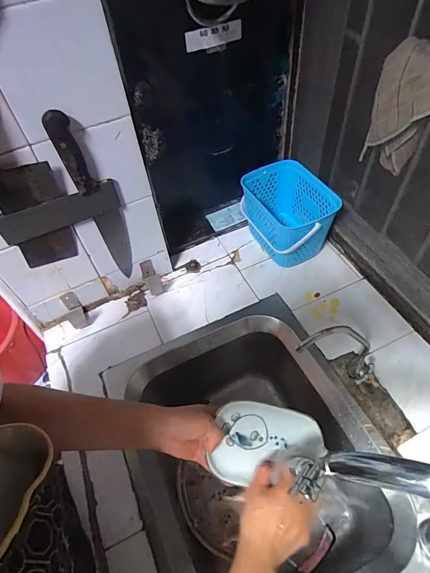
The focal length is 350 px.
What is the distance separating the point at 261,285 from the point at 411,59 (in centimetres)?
47.5

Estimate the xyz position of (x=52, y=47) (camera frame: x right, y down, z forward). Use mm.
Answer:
(-230, -338, 501)

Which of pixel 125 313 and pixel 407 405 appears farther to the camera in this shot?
pixel 125 313

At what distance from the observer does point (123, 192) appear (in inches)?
24.55

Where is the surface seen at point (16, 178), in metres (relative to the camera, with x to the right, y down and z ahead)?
(-0.288, -0.156, 0.512)

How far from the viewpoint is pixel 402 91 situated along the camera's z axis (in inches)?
23.89

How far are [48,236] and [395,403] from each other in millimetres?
663

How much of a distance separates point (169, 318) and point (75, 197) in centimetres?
30.2

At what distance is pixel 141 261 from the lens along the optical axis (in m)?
0.750

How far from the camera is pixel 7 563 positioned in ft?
0.901

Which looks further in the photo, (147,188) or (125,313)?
(125,313)

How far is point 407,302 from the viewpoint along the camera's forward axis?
0.672m

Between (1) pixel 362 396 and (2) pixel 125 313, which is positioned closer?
(1) pixel 362 396

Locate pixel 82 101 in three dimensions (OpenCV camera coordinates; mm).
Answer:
(-227, -318, 607)

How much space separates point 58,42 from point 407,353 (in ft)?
2.518

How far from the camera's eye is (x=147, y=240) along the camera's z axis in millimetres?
724

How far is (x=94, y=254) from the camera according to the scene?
686 mm

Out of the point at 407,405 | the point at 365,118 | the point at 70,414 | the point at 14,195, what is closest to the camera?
the point at 70,414

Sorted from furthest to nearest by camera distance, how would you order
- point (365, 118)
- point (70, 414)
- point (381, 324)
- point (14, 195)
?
point (365, 118), point (381, 324), point (14, 195), point (70, 414)

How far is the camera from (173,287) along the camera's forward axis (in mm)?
792

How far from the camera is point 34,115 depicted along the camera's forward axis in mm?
617

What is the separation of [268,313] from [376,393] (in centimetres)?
24.6
